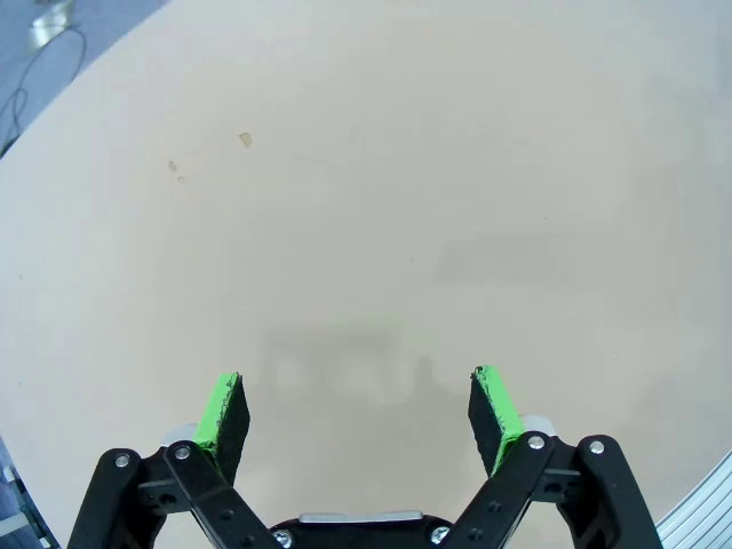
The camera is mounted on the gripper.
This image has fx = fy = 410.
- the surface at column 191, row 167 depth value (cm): 28.2
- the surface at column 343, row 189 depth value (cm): 27.0
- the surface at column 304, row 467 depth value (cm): 24.3
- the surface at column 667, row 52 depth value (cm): 27.4
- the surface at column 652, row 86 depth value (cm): 26.9
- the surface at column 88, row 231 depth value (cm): 28.1
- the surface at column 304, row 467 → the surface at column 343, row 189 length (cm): 18.2
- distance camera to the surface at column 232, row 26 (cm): 30.2
